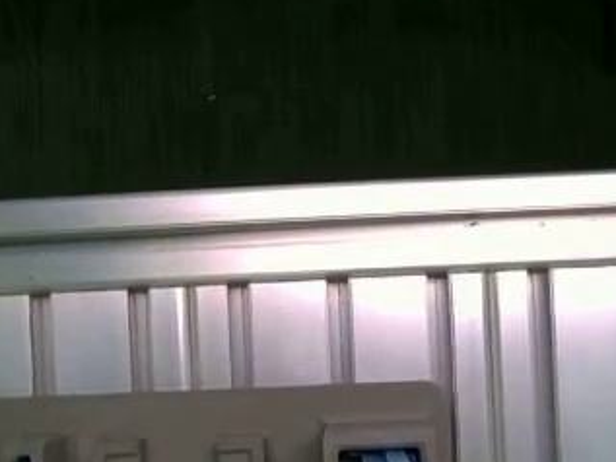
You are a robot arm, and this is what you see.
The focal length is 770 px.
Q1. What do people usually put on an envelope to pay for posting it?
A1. A postage stamp

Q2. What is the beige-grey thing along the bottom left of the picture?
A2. A panel with raised square parts

Q3. distance camera the spot near 181,424
I need it in mm.
A3. 292 mm

Q4. How far does the spot at 304,41 lie from the point of view of this shot? I need it in mm.
A4. 1141 mm

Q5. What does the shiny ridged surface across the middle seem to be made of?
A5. Metal

Q6. When you look at this photo, can you tell me which of the two, the spot at 609,406 or the spot at 259,68, is positioned farther away from the camera that took it?
A6. the spot at 259,68

Q7. whats closer to the camera the spot at 337,127 or the spot at 525,414
A7. the spot at 525,414

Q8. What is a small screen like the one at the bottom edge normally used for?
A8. Showing information

